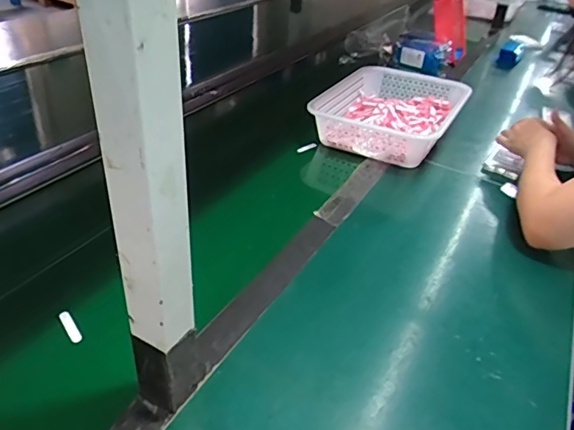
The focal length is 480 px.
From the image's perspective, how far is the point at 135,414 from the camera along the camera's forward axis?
46.4 centimetres

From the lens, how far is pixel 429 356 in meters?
0.561

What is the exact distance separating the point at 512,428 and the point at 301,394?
222 millimetres

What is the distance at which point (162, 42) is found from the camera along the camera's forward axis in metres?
0.287

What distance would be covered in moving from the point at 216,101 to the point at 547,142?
0.727 meters

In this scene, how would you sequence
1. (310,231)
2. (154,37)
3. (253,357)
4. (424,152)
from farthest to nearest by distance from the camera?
(424,152), (310,231), (253,357), (154,37)

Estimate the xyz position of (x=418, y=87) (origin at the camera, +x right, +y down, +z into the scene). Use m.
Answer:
(0.322, -0.312, 1.168)

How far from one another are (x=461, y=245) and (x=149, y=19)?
608 mm

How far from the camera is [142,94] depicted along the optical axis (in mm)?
285

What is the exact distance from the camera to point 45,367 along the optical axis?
51.7 centimetres

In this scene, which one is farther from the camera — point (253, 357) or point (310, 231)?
point (310, 231)

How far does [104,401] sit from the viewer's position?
0.486 meters

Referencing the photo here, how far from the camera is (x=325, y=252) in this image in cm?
69.8

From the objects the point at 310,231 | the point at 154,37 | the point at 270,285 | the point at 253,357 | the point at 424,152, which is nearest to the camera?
the point at 154,37

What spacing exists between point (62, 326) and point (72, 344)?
0.029 meters

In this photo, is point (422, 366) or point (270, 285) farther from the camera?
point (270, 285)

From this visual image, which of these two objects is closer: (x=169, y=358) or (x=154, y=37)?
(x=154, y=37)

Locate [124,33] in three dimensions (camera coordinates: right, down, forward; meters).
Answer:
(-0.090, -0.100, 0.263)

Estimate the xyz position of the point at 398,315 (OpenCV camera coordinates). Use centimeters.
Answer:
(14.1, 12.8, 60.4)

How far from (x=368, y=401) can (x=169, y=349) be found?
22.3cm

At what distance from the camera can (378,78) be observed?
1.186 meters

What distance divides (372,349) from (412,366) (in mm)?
48

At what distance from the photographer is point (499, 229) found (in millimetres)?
779
